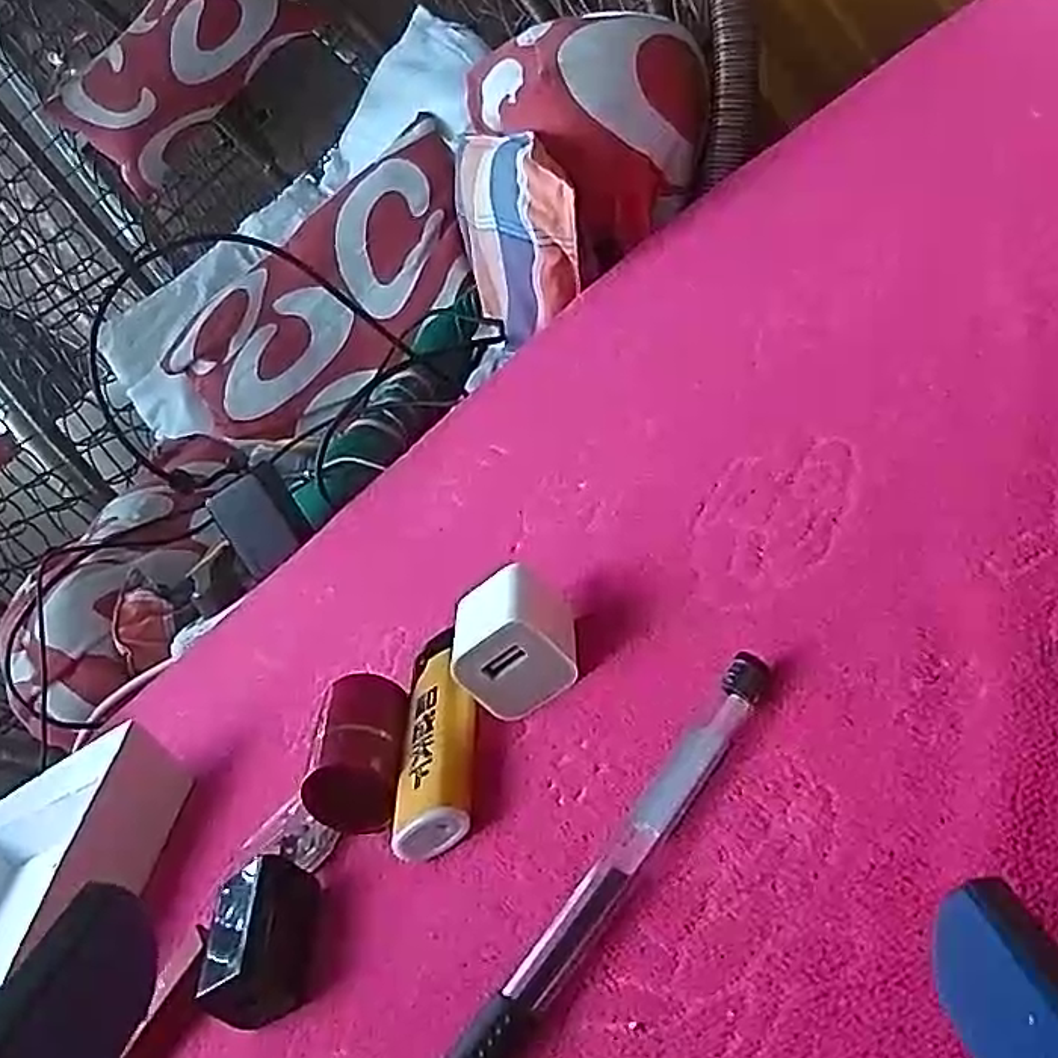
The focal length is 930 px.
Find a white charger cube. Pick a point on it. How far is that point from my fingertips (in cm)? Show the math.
Where the fingertips would meet: pixel (550, 868), depth ≈ 12.9 cm
White charger cube: pixel (514, 632), depth ≈ 23.2 cm
Forward = object depth - fingertip depth = 23.2 - 12.9 = 10.3 cm
Right of the fingertips ≈ -0.8 cm
Down from the fingertips ≈ -3.1 cm
Distance = sqrt(forward^2 + right^2 + down^2) = sqrt(10.3^2 + (-0.8)^2 + (-3.1)^2) = 10.8 cm
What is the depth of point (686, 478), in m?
0.272
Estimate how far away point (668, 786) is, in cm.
18.0
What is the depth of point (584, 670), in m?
0.241
